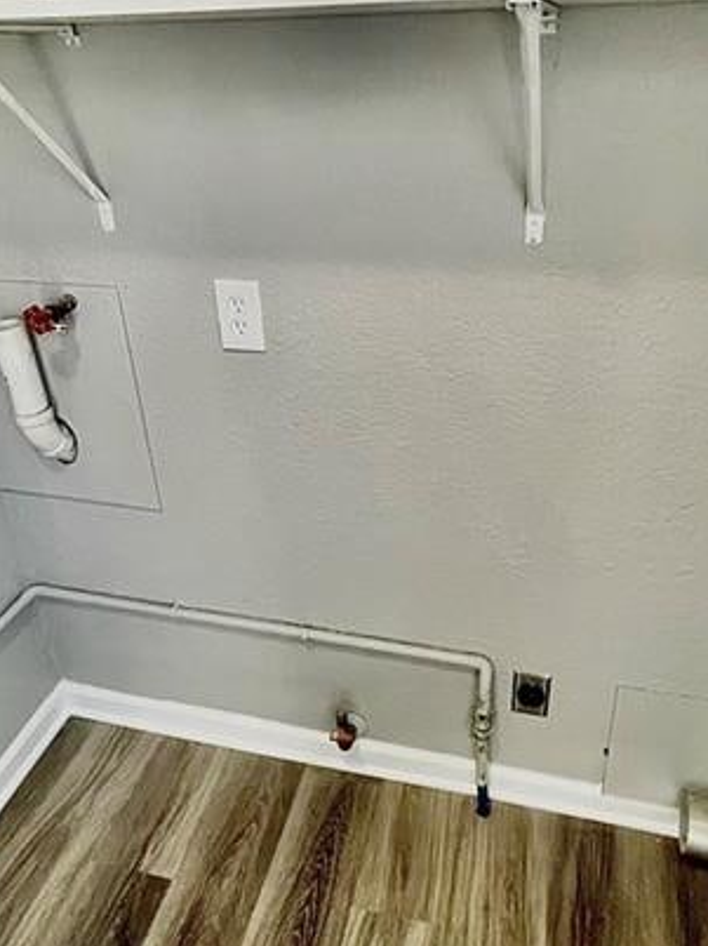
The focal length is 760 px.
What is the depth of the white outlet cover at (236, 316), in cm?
123.0
